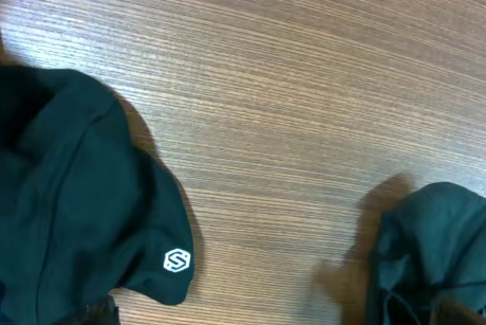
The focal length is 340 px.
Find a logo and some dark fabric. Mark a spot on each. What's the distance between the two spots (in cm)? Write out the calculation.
Logo: pixel (176, 258), depth ≈ 24.3 cm
Dark fabric: pixel (435, 255), depth ≈ 26.1 cm
Difference across the image ≈ 19.2 cm
Depth difference = 26.1 − 24.3 = 1.8 cm
Total distance = √(difference across the image² + depth difference²) = √(19.2² + 1.8²) = 19.3 cm
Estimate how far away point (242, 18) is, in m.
0.265
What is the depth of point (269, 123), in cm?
27.4
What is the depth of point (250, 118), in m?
0.271
